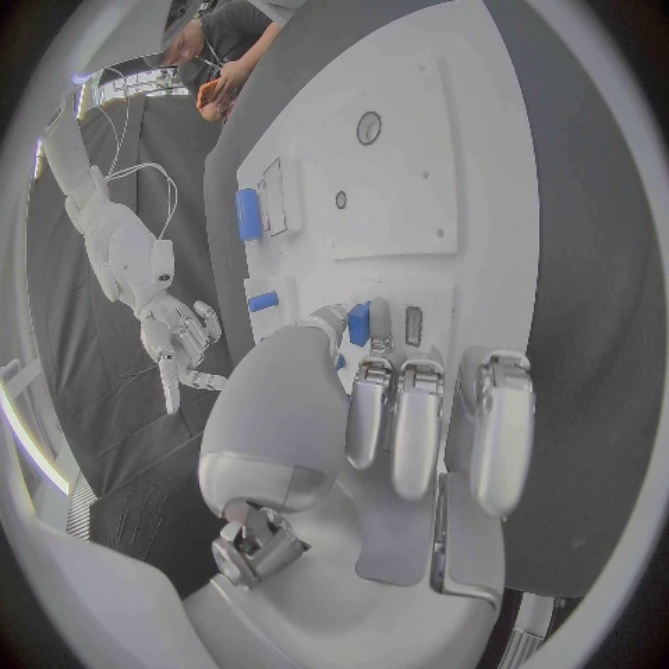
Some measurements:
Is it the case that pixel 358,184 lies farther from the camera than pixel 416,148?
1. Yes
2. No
1
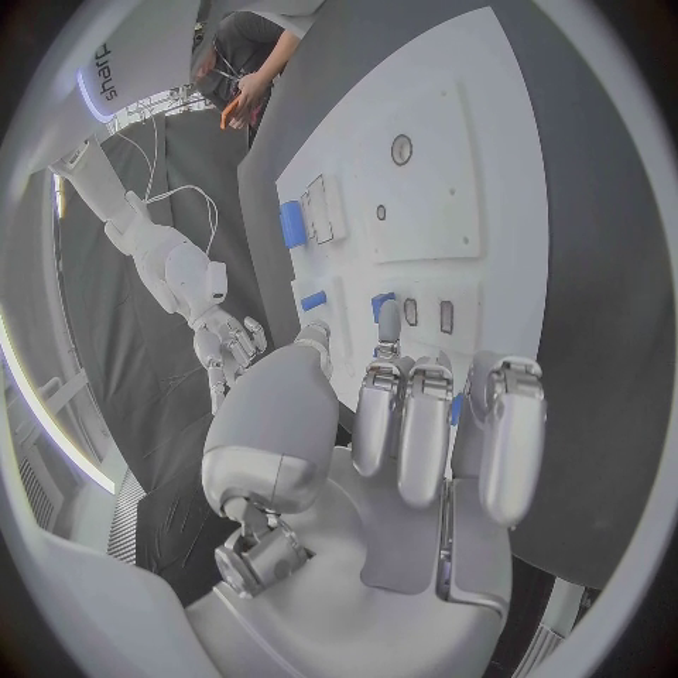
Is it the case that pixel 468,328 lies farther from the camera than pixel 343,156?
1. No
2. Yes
1
